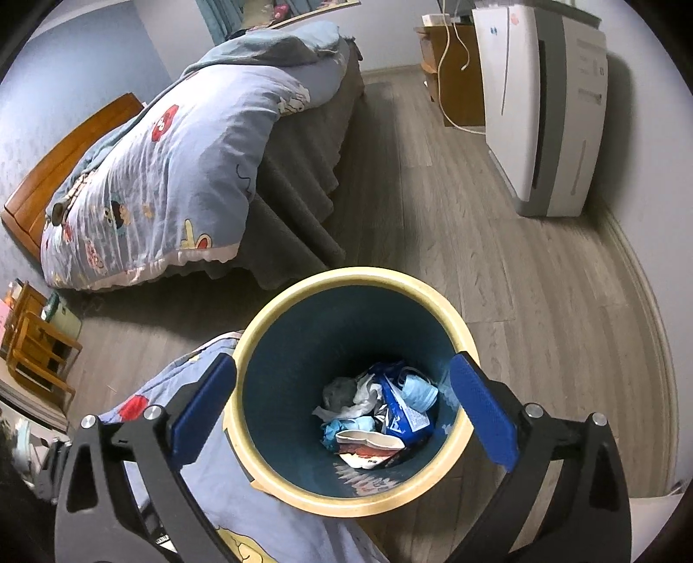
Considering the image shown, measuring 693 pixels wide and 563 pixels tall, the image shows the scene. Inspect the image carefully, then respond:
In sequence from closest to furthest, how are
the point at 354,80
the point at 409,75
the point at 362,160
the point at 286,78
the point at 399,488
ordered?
the point at 399,488 < the point at 286,78 < the point at 362,160 < the point at 354,80 < the point at 409,75

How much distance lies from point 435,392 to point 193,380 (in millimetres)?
346

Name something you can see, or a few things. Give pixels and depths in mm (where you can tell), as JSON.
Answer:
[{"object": "white air purifier", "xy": [537, 108], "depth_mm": 359}, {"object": "cartoon-print quilt", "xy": [165, 173], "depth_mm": 310}, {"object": "round waste bin", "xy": [269, 481], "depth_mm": 189}, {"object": "wooden rack", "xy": [35, 347]}]

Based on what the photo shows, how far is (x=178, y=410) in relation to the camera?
2.59 inches

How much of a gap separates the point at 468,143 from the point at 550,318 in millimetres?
779

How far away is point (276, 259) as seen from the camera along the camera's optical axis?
48.2 centimetres

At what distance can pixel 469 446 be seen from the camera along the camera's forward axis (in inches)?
14.14

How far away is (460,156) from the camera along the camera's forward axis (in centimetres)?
84.1

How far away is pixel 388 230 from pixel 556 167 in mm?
500

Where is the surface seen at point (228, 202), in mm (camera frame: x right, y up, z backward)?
(-132, 93, -277)

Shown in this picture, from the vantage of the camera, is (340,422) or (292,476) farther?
(340,422)

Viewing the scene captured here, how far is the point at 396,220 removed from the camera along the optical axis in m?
0.725

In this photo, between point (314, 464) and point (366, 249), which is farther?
point (366, 249)

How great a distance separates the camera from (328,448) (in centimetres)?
36.2

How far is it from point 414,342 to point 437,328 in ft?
0.301

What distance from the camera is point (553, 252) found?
1.690 ft

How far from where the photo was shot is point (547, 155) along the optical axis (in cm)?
43.6

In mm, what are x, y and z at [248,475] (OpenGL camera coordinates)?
(-93, -189, -201)
